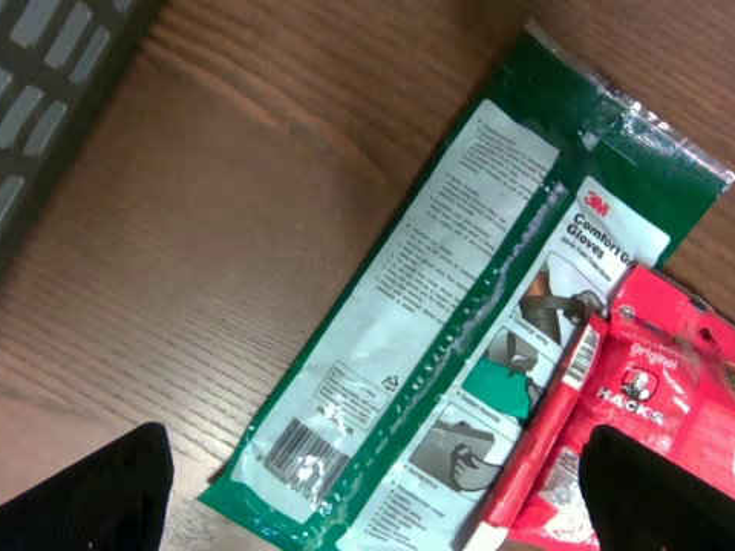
- how far up or down should you move the gripper, in its own frame, to line up on the white barcode at (305, 461) in m?
- down by 0.128 meters
- Distance between end-effector fingertips and the red snack packet at (683, 384) in m?
- about 0.220 meters
- lateral offset of the white barcode at (305, 461) from the gripper fingers in m?
- left by 0.034 meters
- How much further along its pointing direction must the tool tip go to reach the level of the white barcode at (305, 461) in m?
- about 0.119 meters
